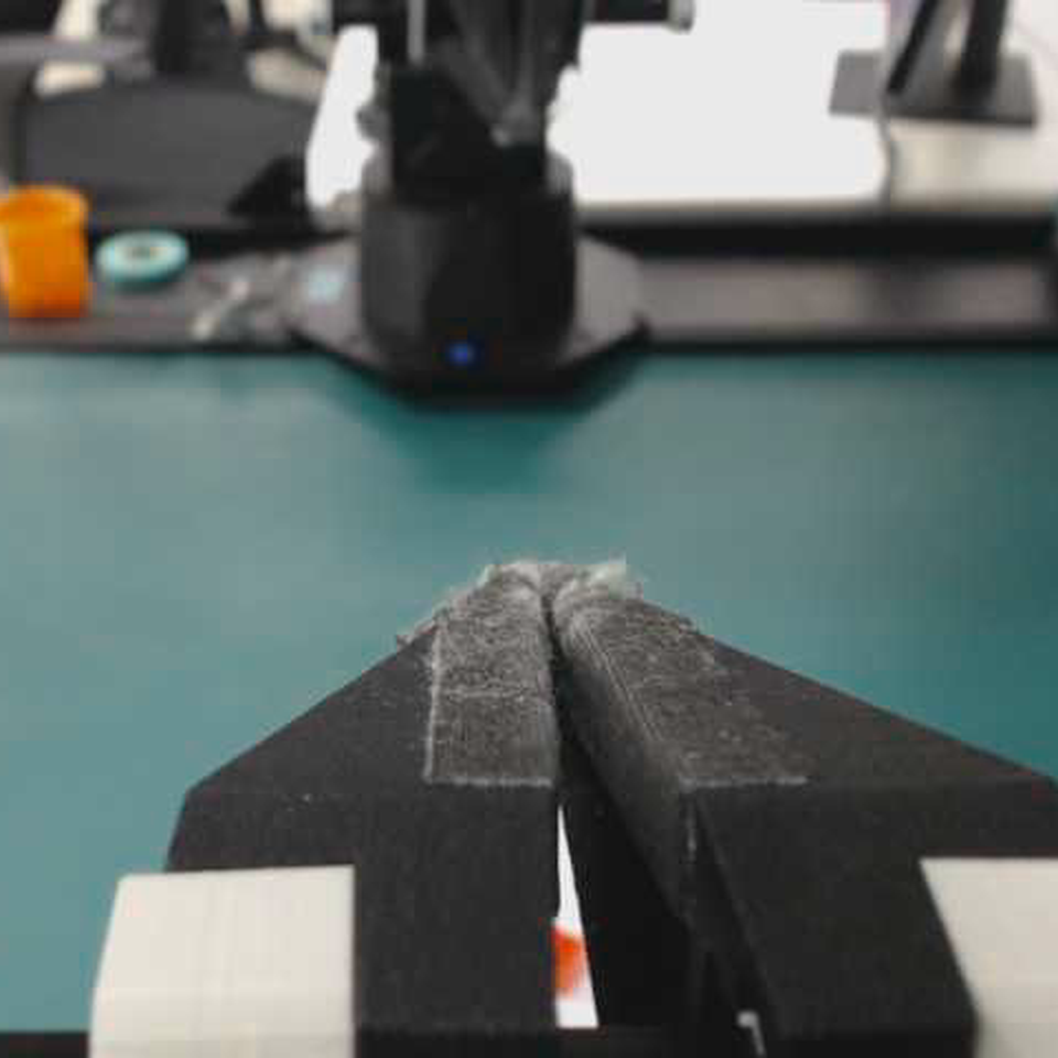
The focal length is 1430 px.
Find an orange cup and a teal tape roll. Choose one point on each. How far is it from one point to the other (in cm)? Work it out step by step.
Orange cup: at (31, 247), depth ≈ 82.5 cm
Teal tape roll: at (142, 258), depth ≈ 90.7 cm
Gap in the image plane ≈ 4.9 cm
Depth gap = 90.7 − 82.5 = 8.2 cm
Distance = √(gap in the image plane² + depth gap²) = √(4.9² + 8.2²) = 9.6 cm
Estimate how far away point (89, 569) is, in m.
0.642
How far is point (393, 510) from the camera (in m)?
0.685
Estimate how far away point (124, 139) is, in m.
1.752
